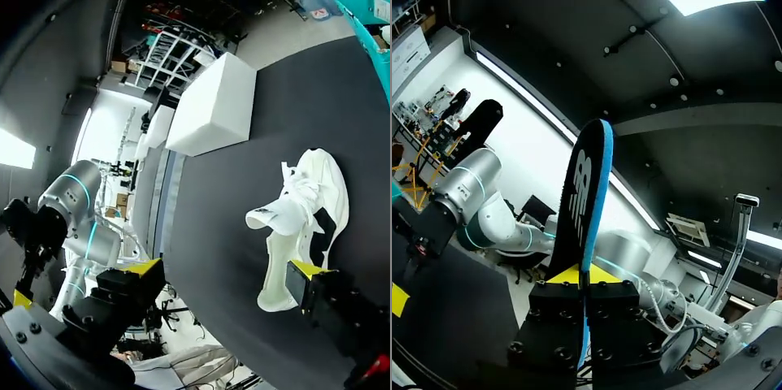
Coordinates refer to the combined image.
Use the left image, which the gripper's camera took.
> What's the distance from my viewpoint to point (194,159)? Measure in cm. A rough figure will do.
78 centimetres
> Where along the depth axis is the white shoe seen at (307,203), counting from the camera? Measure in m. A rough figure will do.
0.20 metres
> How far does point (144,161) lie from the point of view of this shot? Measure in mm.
2311 millimetres
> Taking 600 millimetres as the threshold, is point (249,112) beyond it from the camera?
nope
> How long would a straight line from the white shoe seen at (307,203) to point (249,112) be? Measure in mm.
375 millimetres
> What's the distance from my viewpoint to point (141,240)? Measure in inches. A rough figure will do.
64 inches
